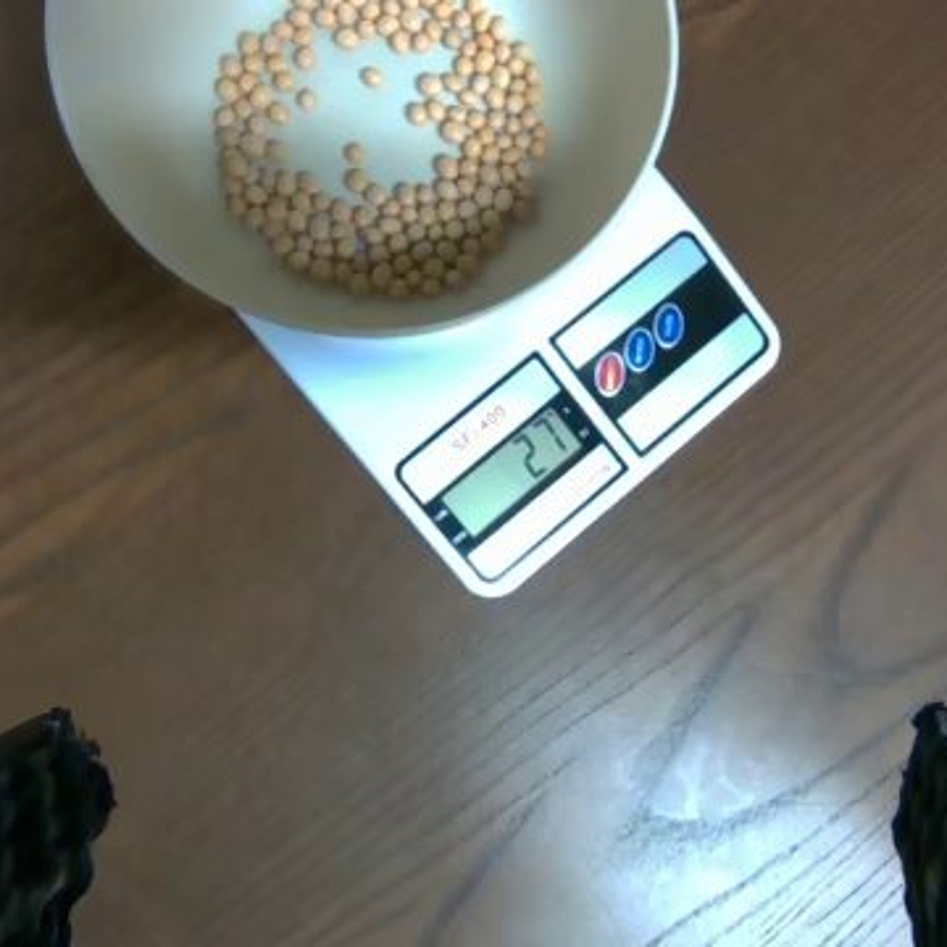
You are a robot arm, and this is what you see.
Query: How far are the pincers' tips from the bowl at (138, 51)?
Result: 24.5 cm
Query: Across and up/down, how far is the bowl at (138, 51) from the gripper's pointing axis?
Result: 10.9 cm left, 7.4 cm up
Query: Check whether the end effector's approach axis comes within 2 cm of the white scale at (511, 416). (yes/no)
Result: No
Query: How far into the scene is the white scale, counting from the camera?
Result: 30.9 cm
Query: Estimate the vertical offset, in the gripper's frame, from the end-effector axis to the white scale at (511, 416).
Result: 4.6 cm down
